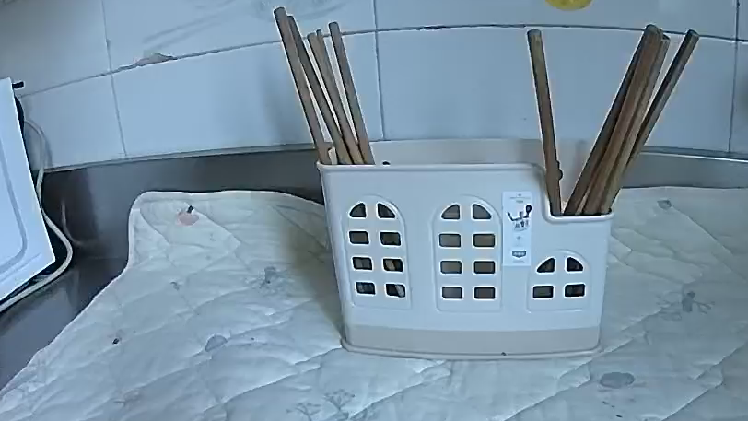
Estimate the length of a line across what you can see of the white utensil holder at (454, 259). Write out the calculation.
Real span: about 18.8 cm
Opposite edges: (332, 252), (607, 246)
Span in the image = sqrt((607 - 332)^2 + (252 - 246)^2) = 275 px
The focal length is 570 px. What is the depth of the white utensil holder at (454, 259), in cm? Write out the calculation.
Depth = focal length * real span / span in the image = 570 * 18.8 / 275 = 39.0 cm
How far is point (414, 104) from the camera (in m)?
0.518
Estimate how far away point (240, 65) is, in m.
0.525
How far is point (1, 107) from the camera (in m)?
0.479
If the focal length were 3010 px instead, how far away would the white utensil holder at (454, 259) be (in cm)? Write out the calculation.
Depth = focal length * real span / span in the image = 3010 * 18.8 / 275 = 205.8 cm
